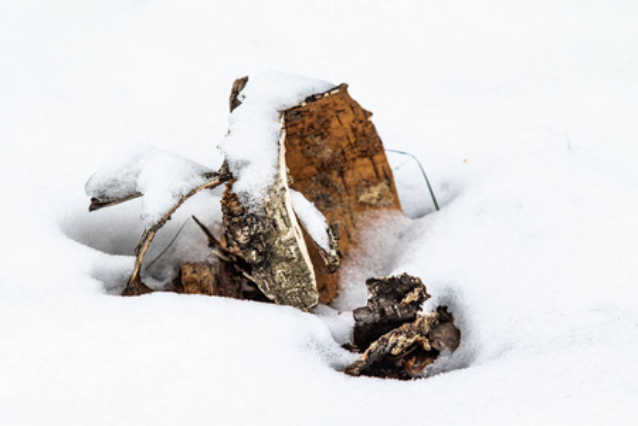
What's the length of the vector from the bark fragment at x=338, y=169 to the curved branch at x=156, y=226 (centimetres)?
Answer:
19.9 cm
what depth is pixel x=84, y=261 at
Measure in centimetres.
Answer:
67.6 cm
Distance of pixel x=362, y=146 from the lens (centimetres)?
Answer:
75.9 cm
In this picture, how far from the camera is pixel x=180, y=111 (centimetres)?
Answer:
87.1 cm
